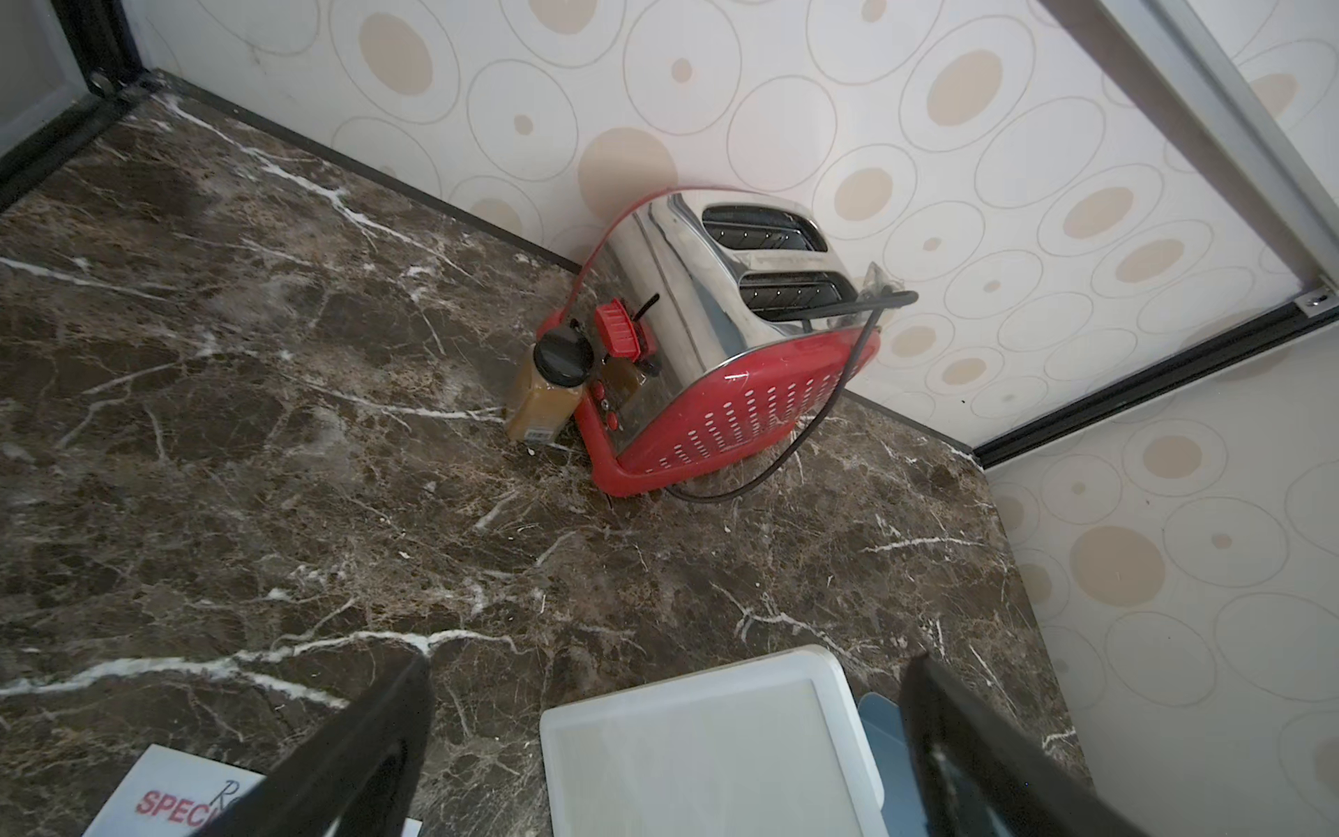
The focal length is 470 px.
Using the wrist camera's axes, express the position of the small bottle near (546, 390) relative to the toaster near (713, 303) as left/right, up/down and forward/back distances. I need it in cm. Roughly is fine. Answer: Left: 12 centimetres; down: 5 centimetres; forward: 2 centimetres.
Does the small bottle near (546, 390) measure narrower than 2 centimetres? Reply YES or NO. Answer: NO.
